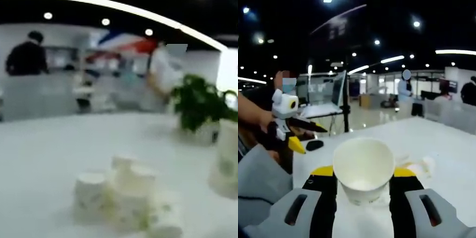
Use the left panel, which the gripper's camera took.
The potted plant near [200, 107]: less than 2 ft from camera? Format: JSON
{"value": false}
Which one is closer to the lens, pixel [213, 122] or pixel [14, 185], in this image? Format: JSON
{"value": "pixel [14, 185]"}
Does the camera see pixel [119, 98] at a greater distance than pixel [203, 69]? Format: JSON
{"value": false}
